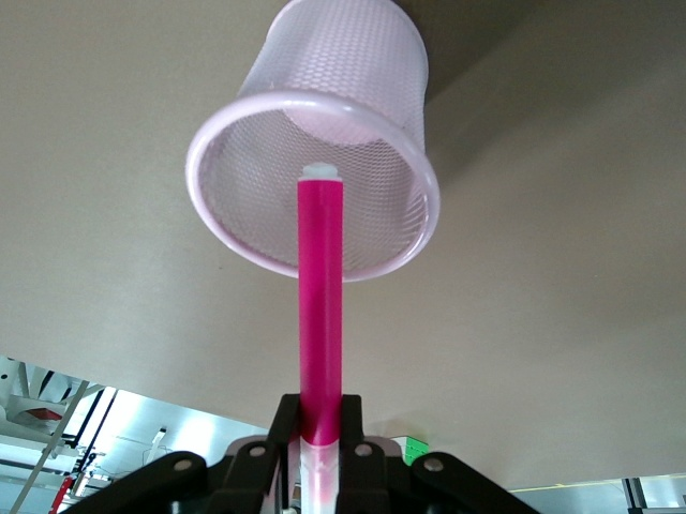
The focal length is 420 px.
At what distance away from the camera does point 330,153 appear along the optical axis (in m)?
0.203

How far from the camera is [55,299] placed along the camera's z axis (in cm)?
42.6

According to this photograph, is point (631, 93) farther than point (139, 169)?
No

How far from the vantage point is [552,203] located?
253mm

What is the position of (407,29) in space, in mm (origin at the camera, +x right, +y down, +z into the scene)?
(25, -95, 169)

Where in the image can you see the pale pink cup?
(323,156)

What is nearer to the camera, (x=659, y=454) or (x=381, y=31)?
(x=381, y=31)

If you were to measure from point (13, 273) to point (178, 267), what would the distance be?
0.179 m

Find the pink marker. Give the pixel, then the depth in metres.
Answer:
(319, 311), 0.135 metres

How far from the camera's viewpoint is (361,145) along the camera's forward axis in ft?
0.663

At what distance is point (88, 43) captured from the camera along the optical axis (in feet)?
0.661

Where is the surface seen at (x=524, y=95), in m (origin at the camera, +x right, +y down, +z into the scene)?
(0.086, -0.080, 0.200)

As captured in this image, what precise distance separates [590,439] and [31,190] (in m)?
0.719

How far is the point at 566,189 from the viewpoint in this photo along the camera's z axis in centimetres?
24.3

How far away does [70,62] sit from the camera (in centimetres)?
21.1

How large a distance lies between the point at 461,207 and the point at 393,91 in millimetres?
141

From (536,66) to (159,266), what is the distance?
311mm

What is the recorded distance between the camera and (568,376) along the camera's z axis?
0.439m

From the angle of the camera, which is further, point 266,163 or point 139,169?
point 139,169
